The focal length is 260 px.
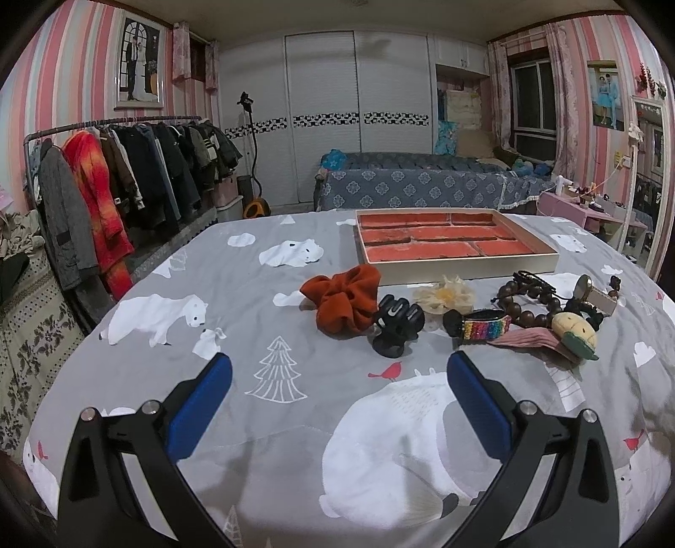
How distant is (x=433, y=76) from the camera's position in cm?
260.1

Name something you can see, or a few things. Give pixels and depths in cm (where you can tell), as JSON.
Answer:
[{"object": "wooden bead bracelet", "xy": [527, 304]}, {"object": "orange scrunchie", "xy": [346, 302], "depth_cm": 24.7}, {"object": "cream flower", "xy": [444, 295], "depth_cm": 25.9}, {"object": "clothes rack", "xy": [113, 194]}, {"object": "bed", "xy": [422, 181], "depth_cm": 150.9}, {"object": "rainbow bracelet", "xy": [484, 329]}]

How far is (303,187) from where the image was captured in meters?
3.439

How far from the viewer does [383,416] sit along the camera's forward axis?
173 mm

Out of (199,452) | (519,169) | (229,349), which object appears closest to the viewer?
(199,452)

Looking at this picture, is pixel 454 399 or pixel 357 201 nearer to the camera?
pixel 454 399

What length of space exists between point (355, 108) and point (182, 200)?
253.2 cm

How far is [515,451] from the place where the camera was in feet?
0.143

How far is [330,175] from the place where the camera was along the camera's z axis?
1491 mm

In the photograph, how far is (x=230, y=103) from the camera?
9.128ft

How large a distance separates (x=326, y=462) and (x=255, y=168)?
3.699 metres

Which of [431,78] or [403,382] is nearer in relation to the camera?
[403,382]

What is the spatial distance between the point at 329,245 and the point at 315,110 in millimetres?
3291

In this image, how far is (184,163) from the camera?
1.491 meters

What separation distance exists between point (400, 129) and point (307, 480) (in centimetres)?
372.3

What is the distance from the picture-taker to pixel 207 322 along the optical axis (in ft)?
0.929

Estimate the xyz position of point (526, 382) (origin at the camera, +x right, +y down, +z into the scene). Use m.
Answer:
(0.169, 0.095, 0.174)

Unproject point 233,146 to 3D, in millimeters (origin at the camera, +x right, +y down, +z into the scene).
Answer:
(-1070, -1329, 2263)
